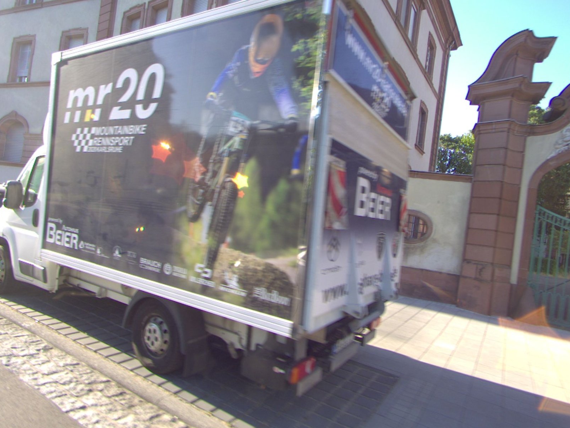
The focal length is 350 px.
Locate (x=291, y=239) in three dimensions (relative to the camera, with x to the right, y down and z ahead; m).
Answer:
(0.05, 0.16, 2.33)

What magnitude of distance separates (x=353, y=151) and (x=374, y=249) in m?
1.05

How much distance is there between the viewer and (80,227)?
3672 mm

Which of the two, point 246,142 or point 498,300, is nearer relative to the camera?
point 246,142

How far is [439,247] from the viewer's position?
8.43 meters

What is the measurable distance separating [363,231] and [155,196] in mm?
1803

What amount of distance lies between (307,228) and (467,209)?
7.33 m

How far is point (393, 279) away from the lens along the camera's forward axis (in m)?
3.55

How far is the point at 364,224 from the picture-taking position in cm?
299

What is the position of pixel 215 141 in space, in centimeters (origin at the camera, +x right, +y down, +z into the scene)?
(-53, -54, 273)

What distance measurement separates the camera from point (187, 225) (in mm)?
2867

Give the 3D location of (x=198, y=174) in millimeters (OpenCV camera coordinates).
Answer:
(-689, -299, 2815)

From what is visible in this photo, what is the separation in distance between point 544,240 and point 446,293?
241 centimetres

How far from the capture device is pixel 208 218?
2756 mm

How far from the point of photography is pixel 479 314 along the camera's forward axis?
24.8ft

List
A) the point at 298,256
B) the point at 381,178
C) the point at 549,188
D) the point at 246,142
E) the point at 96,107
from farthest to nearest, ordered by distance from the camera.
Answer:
1. the point at 549,188
2. the point at 96,107
3. the point at 381,178
4. the point at 246,142
5. the point at 298,256

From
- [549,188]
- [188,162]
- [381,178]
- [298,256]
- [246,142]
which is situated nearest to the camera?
[298,256]

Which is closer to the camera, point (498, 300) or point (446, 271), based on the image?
point (498, 300)

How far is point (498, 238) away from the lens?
25.2ft

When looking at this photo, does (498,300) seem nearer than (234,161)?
No

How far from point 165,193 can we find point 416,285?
23.5 ft

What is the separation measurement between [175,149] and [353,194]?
1494 millimetres

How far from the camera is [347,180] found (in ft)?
8.43
